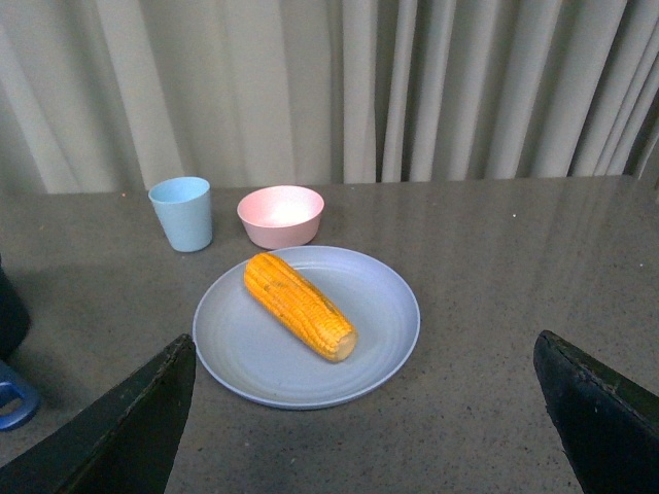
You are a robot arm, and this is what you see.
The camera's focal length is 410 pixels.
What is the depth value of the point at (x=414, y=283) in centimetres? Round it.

Approx. 50 centimeters.

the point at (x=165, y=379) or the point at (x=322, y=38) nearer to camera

The point at (x=165, y=379).

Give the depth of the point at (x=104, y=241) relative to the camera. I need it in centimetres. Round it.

Approx. 59 centimeters.

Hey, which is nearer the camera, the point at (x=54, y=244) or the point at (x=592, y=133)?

The point at (x=54, y=244).

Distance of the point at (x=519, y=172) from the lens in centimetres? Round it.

Approx. 77 centimeters.

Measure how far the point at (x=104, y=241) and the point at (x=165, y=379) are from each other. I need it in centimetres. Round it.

Approx. 59 centimeters.

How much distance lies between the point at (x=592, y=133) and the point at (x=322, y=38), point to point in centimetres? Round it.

Approx. 48 centimeters.

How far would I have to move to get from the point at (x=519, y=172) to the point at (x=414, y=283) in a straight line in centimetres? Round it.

Approx. 41 centimeters.

